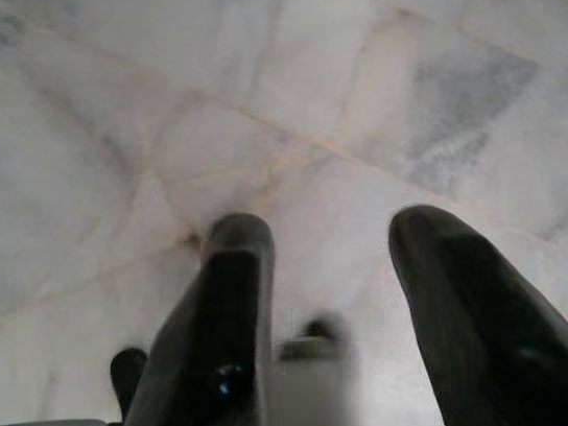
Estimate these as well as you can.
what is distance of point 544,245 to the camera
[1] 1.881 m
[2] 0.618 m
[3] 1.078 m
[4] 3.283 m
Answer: 2
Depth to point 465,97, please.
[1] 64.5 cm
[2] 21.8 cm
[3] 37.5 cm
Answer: 1
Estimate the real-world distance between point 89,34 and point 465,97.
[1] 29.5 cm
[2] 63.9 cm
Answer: 2
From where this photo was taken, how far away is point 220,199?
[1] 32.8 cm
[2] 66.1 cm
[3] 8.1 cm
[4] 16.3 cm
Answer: 2
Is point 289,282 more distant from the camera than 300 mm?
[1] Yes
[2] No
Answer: 1
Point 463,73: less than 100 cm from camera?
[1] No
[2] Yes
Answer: 2
